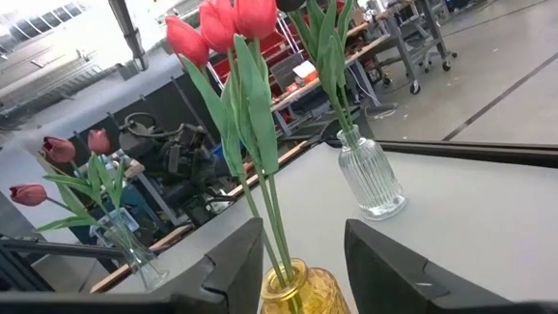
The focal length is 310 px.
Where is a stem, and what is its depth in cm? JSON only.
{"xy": [280, 275], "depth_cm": 25.3}
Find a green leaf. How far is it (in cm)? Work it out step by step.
Pixel: (257, 88)
Edge pixels: (246, 43), (275, 172)
Apparent size = √((275 - 246)² + (172 - 43)²) = 132 px
Physical size ≈ 10.0 cm
Distance = focal length × physical size / apparent size = 310 × 10.0 / 132 = 23.5 cm
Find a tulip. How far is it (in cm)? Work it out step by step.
Pixel: (185, 42)
Edge pixels: (167, 26), (207, 59)
Apparent size = √((207 - 167)² + (59 - 26)²) = 52 px
Physical size ≈ 4.1 cm
Distance = focal length × physical size / apparent size = 310 × 4.1 / 52 = 24.4 cm
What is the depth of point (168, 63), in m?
4.751
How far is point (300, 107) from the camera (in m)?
3.648
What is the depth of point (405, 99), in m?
3.620
